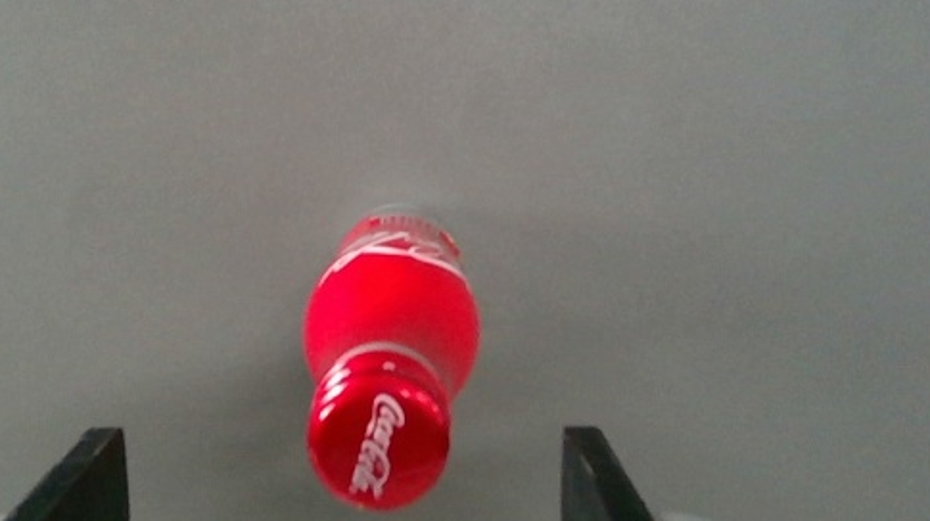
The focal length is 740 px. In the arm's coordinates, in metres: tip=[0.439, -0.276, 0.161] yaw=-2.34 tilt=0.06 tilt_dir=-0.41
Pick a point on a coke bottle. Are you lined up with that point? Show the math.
Coke bottle: at (390, 341)
Where the gripper would land: (336, 440)
Gap right in the picture ~ 0.011 m
Gap up in the picture ~ 0.023 m
Picture right, in the arm's axes = (cos(yaw), sin(yaw)) = (cos(-2.34), sin(-2.34)) = (-0.696, -0.718)
Picture up, in the arm's axes = (-sin(yaw), cos(yaw)) = (0.718, -0.696)
Move = gap right * picture right + gap up * picture up = 0.011 * (-0.696, -0.718) + 0.023 * (0.718, -0.696) = (0.009, -0.024) m
New position = tip + move = (0.439, -0.276) + (0.009, -0.024) = (0.448, -0.300) m
Distance to move = sqrt(0.009**2 + (-0.024)**2) = 0.026 m
Lined up (within 0.02 m)? 0.026 >= 0.02, so no
